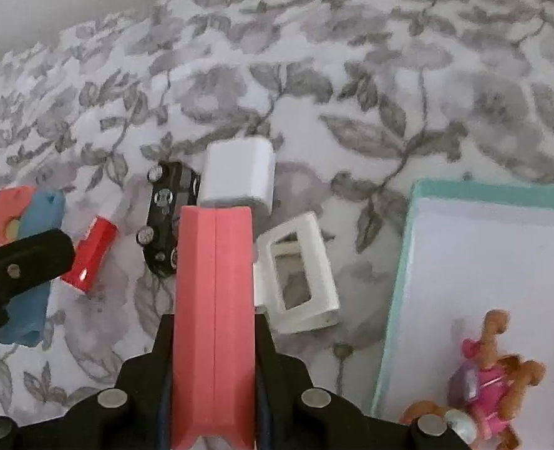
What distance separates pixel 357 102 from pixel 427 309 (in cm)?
14.5

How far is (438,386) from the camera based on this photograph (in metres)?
0.157

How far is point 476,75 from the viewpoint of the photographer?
0.222 m

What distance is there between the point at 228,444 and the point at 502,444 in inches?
5.19

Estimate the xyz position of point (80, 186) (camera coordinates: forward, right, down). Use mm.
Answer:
(285, -160, -33)

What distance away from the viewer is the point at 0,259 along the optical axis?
9.8 centimetres

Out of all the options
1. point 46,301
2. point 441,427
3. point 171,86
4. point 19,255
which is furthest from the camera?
point 171,86

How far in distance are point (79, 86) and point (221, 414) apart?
1.341 feet

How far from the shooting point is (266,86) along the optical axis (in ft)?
0.885

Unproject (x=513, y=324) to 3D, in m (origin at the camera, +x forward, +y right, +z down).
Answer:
(0.159, 0.119, 0.047)

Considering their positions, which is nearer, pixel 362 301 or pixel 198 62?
pixel 362 301

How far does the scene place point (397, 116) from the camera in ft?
0.776

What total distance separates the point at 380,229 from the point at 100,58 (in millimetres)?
378

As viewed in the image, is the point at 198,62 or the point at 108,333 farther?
the point at 198,62

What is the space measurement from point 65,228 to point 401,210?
24.1 centimetres

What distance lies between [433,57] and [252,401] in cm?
26.6

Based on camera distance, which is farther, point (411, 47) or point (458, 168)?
point (411, 47)

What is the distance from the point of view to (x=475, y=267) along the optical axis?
17.8 centimetres

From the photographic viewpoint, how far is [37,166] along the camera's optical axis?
12.65 inches

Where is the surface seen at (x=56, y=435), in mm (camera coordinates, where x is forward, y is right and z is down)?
(62, -44, 45)

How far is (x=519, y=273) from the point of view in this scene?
0.555 feet

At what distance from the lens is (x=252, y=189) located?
0.207 m

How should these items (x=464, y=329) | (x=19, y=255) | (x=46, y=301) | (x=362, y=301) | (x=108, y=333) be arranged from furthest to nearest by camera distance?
(x=108, y=333), (x=362, y=301), (x=464, y=329), (x=46, y=301), (x=19, y=255)
